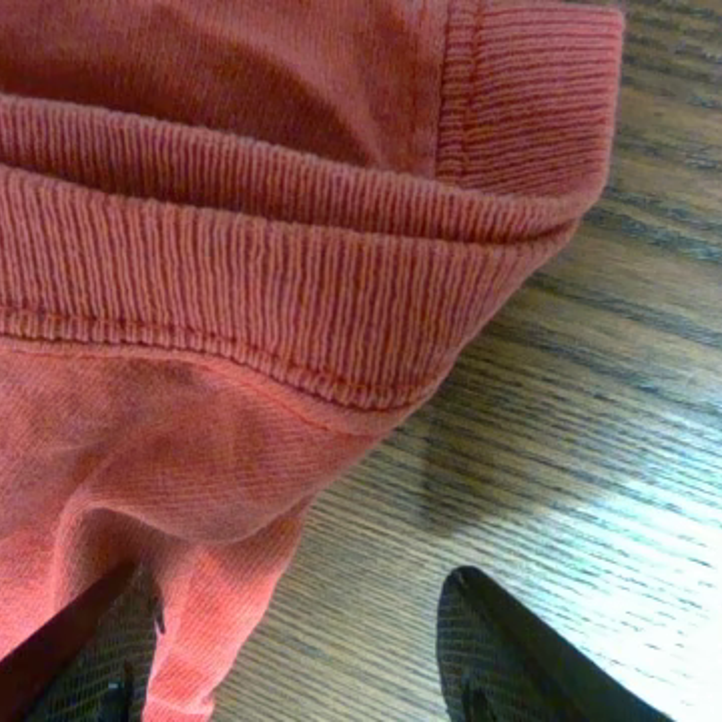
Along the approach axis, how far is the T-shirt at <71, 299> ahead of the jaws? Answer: To be level with the T-shirt at <71, 299>, the gripper must still advance 1.3 centimetres.
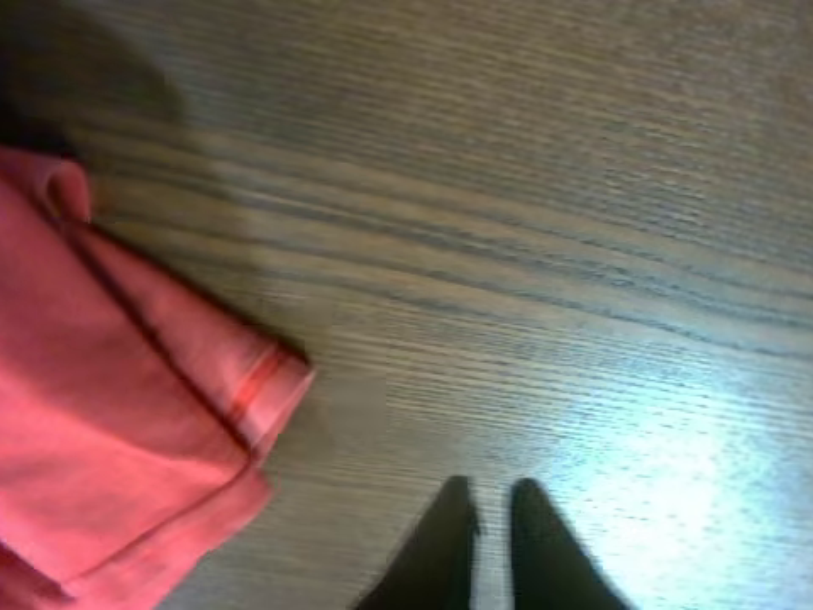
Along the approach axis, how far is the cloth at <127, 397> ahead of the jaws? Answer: To be level with the cloth at <127, 397>, the gripper must still advance 5.0 centimetres.
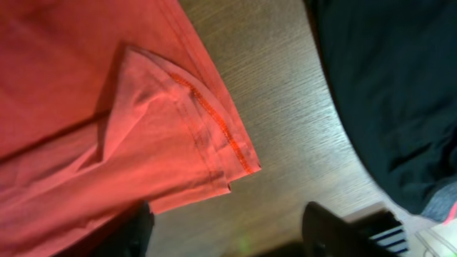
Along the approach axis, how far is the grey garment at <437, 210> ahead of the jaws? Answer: To be level with the grey garment at <437, 210>, the gripper must still advance 12.9 centimetres.
